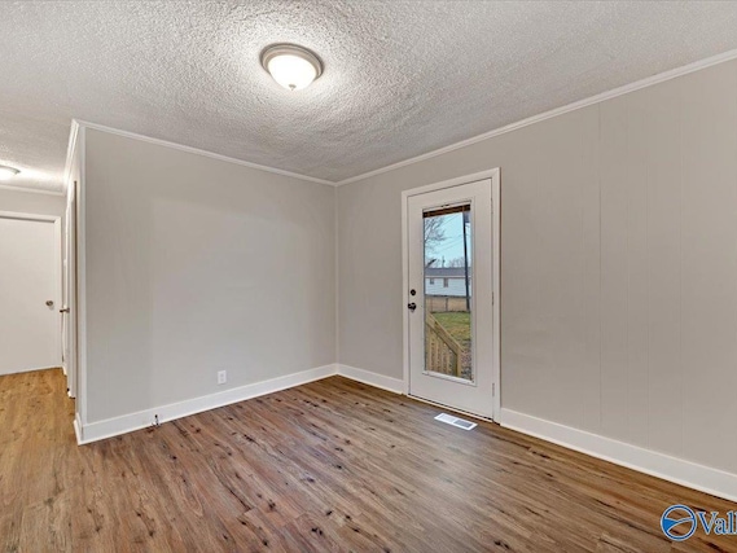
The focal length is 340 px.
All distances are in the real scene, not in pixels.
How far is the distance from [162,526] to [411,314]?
7.98 ft

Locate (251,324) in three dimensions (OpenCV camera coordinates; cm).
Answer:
(-120, 50, 357)

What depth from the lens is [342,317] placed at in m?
4.26

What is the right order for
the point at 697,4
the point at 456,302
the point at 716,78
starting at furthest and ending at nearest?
the point at 456,302, the point at 716,78, the point at 697,4

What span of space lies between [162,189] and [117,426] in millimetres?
1975

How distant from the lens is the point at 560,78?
202cm

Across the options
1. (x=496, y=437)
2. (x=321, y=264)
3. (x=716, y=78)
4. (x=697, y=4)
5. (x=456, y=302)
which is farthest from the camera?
(x=321, y=264)

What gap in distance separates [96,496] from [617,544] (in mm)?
2743

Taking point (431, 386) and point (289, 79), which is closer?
point (289, 79)

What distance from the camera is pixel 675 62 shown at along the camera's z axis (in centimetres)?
186

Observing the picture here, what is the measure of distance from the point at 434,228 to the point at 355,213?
1.19 meters

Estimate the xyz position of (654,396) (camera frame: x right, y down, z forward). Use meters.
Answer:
(1.77, 0.75, 2.03)

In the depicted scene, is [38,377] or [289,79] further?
[38,377]

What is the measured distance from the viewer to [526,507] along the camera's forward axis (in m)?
1.80

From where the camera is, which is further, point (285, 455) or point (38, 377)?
point (38, 377)

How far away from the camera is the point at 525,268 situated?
263cm

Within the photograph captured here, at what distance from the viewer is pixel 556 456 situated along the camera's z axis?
2268mm

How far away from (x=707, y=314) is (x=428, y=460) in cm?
189

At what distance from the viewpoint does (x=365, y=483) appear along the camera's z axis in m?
2.06

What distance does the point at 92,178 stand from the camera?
8.92ft

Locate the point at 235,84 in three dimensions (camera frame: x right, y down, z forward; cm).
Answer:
(-82, -118, 213)

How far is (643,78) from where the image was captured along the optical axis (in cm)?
201

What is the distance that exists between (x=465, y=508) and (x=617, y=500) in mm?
839
